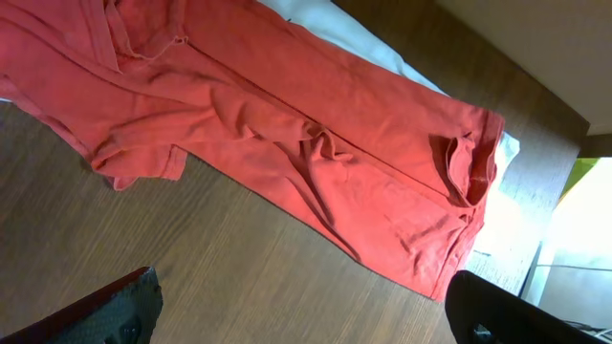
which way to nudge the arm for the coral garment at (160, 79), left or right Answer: Going by the photo, left.
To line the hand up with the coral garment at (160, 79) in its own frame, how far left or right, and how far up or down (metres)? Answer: It's 0.128 metres to the left and 0.031 metres up.
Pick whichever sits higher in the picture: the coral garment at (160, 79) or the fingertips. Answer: In the picture, the coral garment at (160, 79) appears higher than the fingertips.
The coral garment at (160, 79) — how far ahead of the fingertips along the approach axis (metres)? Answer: Around 0.208 metres to go.
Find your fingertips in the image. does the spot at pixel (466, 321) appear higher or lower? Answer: The spot at pixel (466, 321) is lower in the image.
